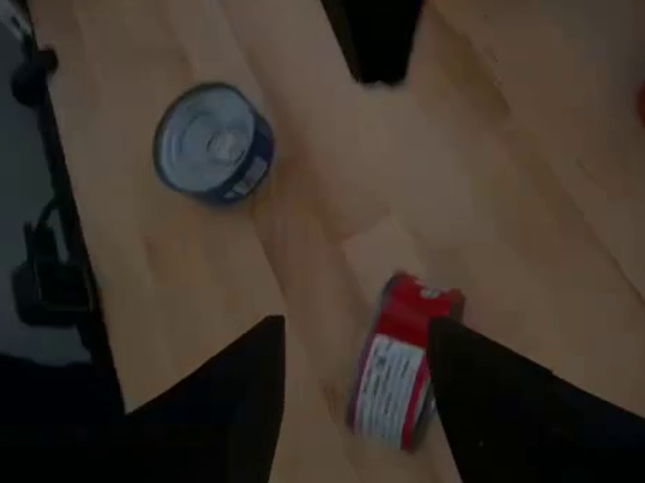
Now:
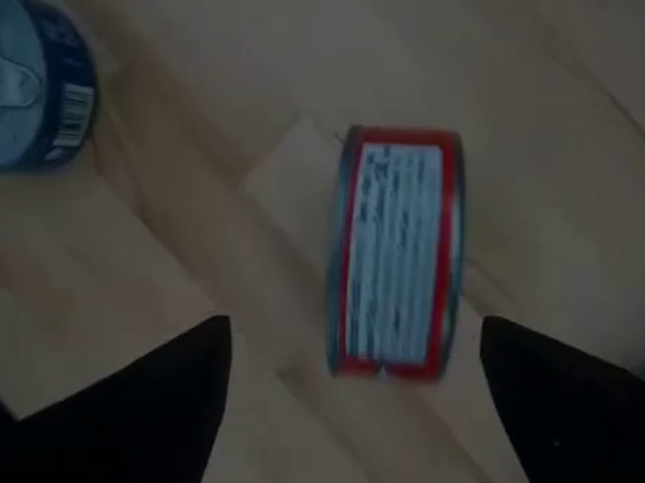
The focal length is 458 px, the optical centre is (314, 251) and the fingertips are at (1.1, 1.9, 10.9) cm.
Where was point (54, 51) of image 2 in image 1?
[258, 137]
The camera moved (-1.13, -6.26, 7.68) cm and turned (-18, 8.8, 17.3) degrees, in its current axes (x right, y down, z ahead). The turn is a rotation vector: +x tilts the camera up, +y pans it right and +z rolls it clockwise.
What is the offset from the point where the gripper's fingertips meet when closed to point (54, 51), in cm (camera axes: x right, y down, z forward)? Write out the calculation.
Same point in image 1: (258, 137)
Lens distortion: small
Corrected for the turn = (258, 137) rotated by (18, -8.8, -17.3) degrees = (110, -2)
Parallax in x = 110 - 54 = 56 px
Pixels from centre = 110 - 314 = -204 px
Depth = (focal length * move right - pixels from centre * move ahead) / parallax = (458 * (-1.13) - (-204) * 7.68) / 56 = (-517.54 - (-1566.72)) / 56 = 1049.18 / 56 = 18.7 cm
Right of the camera ~ -10.7 cm
Down from the camera ~ -8.3 cm
Offset = (right, down, depth) - fingertips = (-10.7, -8.3, 18.7) - (1.1, 1.9, 10.9) = (-11.8, -10.2, 7.8) cm
Is that point where the fingertips would close? no
